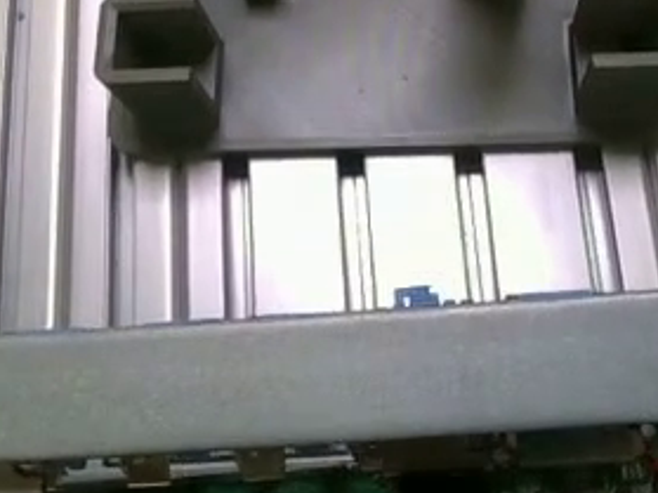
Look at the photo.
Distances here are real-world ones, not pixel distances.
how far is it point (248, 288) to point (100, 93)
9.1 cm
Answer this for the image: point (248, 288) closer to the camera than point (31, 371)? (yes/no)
no
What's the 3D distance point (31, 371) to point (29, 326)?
19.1 cm
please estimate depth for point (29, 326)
31.1 cm
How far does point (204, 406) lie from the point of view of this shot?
12.5 cm
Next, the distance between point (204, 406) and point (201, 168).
20.2 cm
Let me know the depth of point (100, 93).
33.1 cm
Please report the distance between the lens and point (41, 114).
33.2 cm
